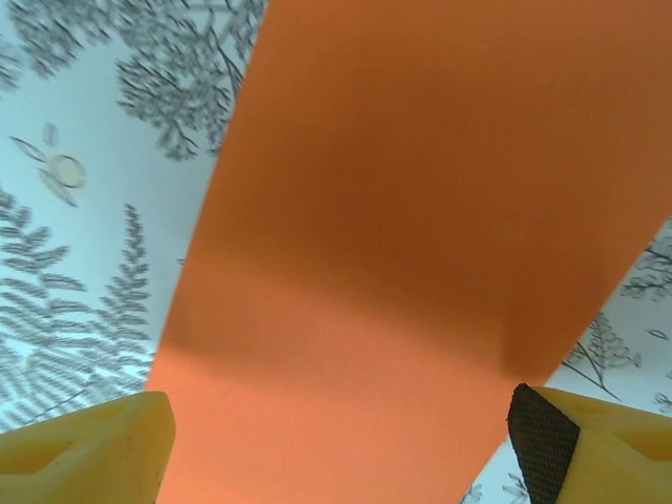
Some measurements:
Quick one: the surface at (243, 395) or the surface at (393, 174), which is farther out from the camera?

the surface at (243, 395)

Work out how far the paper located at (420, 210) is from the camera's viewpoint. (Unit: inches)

3.6 inches

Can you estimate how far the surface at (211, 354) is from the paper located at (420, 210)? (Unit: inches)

2.6 inches

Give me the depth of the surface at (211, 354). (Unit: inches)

4.3 inches

